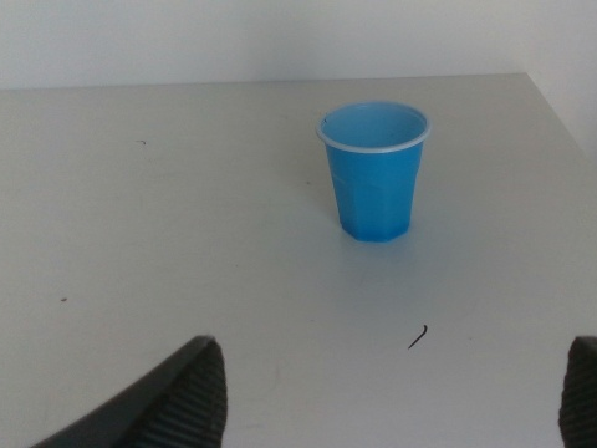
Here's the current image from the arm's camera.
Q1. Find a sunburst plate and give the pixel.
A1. I can't spot any sunburst plate.

Q2. Find the cup. Give the pixel, then the depth in cm.
A2. (x=373, y=174), 34 cm

